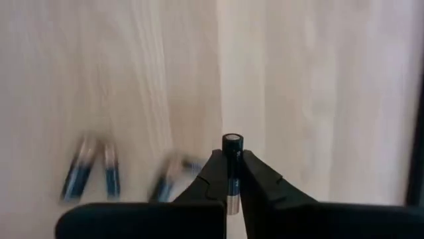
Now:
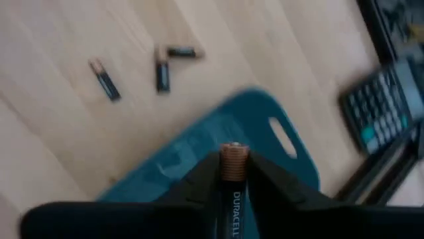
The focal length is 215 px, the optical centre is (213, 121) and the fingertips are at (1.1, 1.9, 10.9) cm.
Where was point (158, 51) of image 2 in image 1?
[170, 160]
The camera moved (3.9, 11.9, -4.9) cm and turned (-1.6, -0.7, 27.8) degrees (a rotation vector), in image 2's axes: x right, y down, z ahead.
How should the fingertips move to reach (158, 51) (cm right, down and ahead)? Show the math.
Same point in image 1: (170, 160)
Lens distortion: small
Without the rotation = (170, 160) rotated by (1.6, 0.7, -27.8) degrees = (194, 169)
Disparity in y = 169 - 51 = 118 px
Pixels from centre = 169 - 121 = 48 px
Depth = (focal length · move down - pixels from centre · move ahead) / disparity = (215 · 11.9 - 48 · (-4.9)) / 118 = (2558.5 - (-235.2)) / 118 = 2793.7 / 118 = 23.7 cm
Right of the camera = (x - centre x) · depth / focal length = (158 - 213) · 23.7 / 215 = -6.1 cm
Down from the camera = (y - centre y) · depth / focal length = (51 - 121) · 23.7 / 215 = -7.7 cm
From the fingertips = (right, down, depth) - fingertips = (-6.1, -7.7, 23.7) - (1.1, 1.9, 10.9) = (-7.2, -9.6, 12.8) cm
Between the fingers? no
